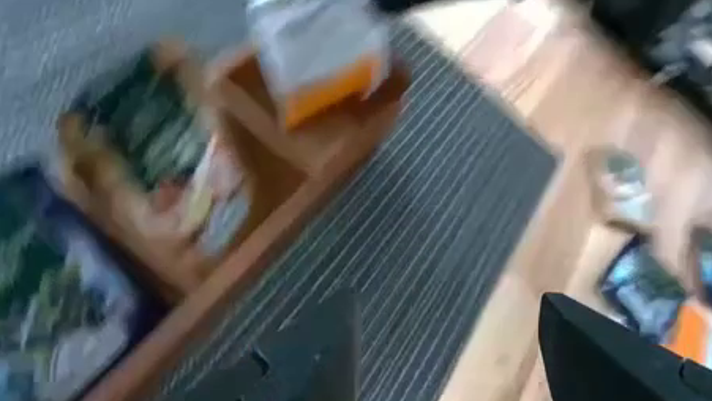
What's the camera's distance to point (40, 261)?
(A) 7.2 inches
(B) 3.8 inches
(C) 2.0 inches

A

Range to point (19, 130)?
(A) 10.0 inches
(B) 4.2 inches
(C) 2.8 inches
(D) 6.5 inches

A

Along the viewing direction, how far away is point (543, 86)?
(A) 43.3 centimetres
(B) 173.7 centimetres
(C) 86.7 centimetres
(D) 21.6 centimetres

A

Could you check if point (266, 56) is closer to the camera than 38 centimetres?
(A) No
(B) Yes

B

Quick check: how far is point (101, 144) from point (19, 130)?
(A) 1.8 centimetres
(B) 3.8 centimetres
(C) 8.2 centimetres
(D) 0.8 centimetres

C

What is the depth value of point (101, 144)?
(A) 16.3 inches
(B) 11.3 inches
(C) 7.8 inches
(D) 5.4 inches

C

